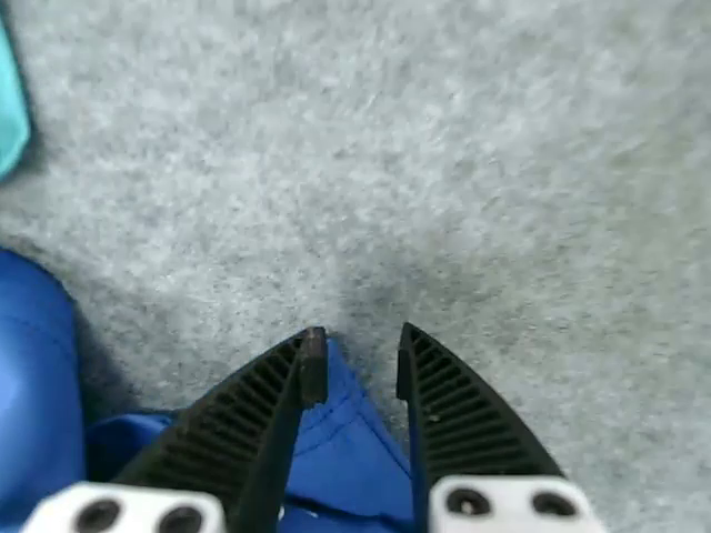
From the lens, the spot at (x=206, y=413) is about 96 millimeters away.
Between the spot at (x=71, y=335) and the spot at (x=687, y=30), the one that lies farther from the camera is the spot at (x=71, y=335).
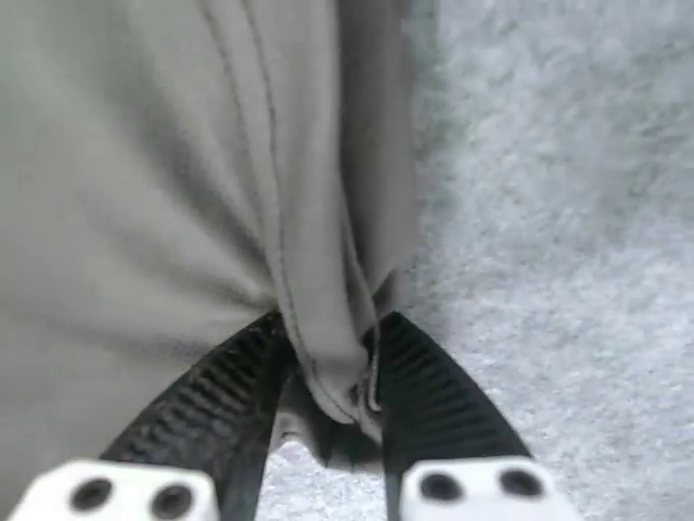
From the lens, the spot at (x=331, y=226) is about 99 millimeters away.
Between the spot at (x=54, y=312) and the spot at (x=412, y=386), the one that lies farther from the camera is the spot at (x=54, y=312).
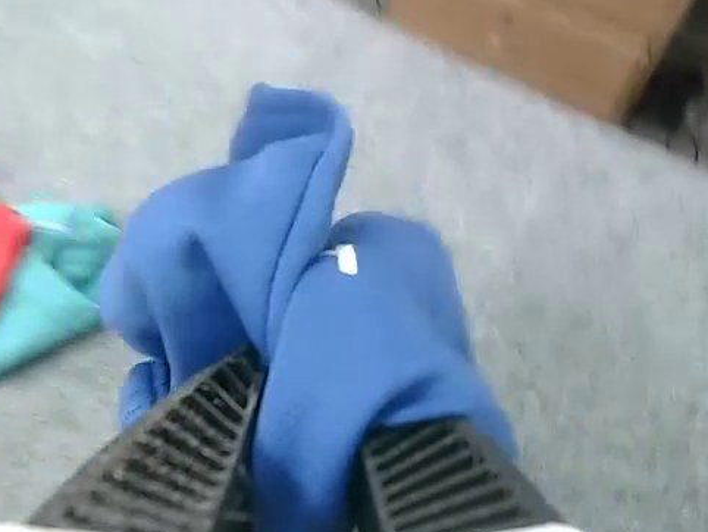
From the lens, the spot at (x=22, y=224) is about 360 millimeters away.
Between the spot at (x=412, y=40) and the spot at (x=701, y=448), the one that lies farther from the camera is the spot at (x=412, y=40).
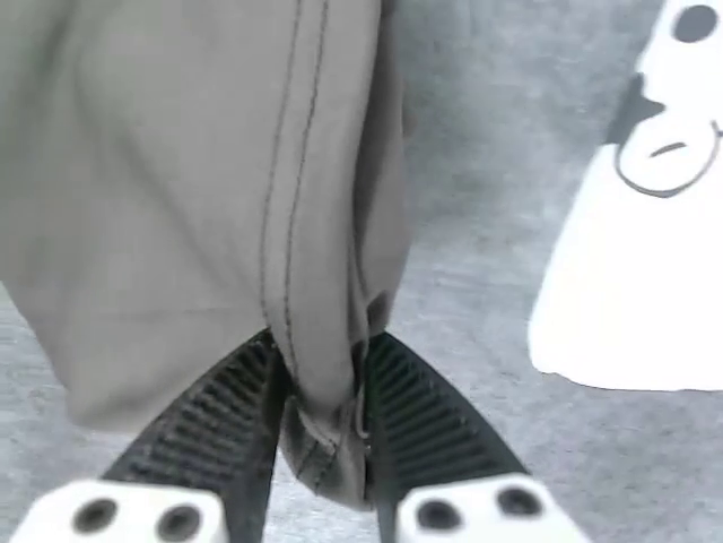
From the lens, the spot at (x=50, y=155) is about 181 millimeters away.
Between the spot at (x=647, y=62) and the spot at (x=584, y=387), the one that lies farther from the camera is the spot at (x=584, y=387).
